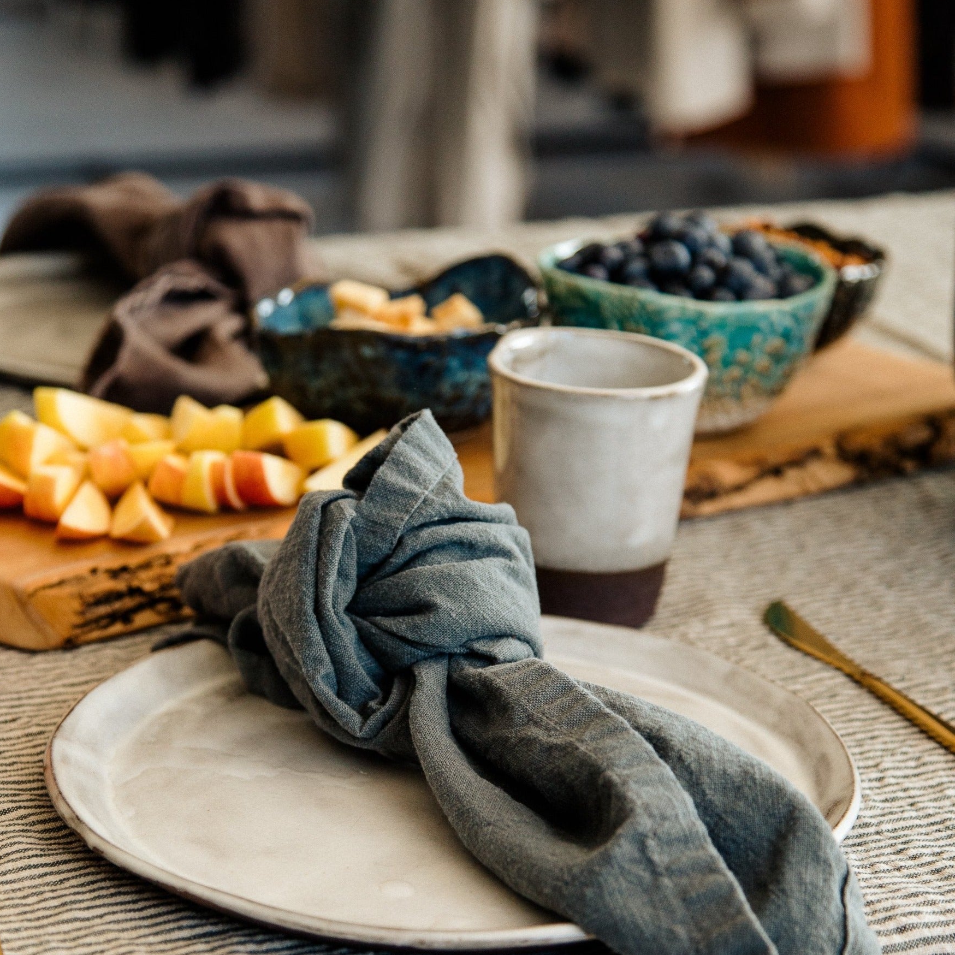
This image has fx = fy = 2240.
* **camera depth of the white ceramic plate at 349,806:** 29.7 inches
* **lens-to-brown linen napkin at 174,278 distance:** 44.7 inches
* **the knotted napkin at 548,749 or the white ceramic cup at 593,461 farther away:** The white ceramic cup
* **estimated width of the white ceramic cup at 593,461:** 2.9 inches
